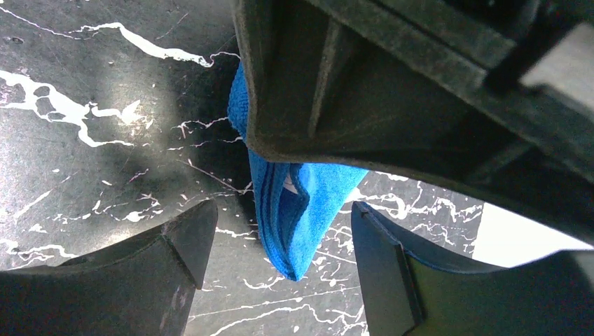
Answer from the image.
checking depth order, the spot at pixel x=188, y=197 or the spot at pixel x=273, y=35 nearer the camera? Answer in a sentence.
Checking the spot at pixel x=188, y=197 against the spot at pixel x=273, y=35, the one with less depth is the spot at pixel x=273, y=35.

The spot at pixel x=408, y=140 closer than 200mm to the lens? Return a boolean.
true

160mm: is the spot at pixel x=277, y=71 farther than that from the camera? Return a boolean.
false

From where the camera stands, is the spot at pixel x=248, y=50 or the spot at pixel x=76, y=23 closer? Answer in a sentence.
Of the two, the spot at pixel x=248, y=50 and the spot at pixel x=76, y=23, the one nearest the camera is the spot at pixel x=248, y=50.

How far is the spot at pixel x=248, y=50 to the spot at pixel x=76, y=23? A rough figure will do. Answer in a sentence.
Between the spot at pixel x=248, y=50 and the spot at pixel x=76, y=23, the distance is 118mm.

